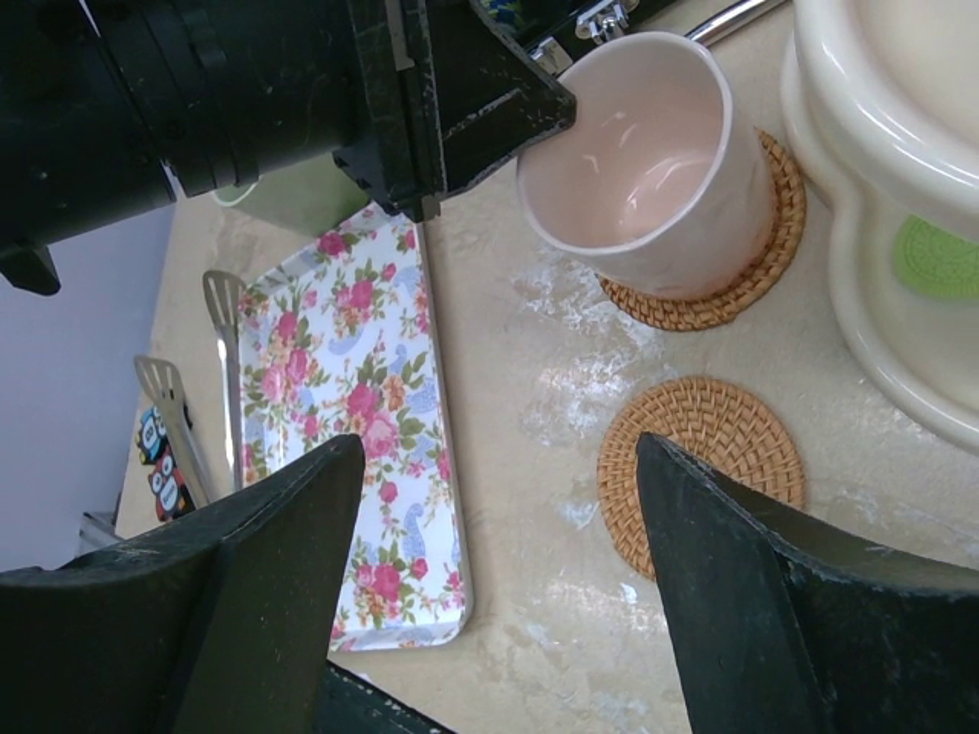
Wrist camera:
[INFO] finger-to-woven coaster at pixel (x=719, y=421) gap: 0.164 m
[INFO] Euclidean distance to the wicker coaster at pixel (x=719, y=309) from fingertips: 0.176 m
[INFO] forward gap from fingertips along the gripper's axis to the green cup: 0.285 m
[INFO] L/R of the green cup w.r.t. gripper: Left
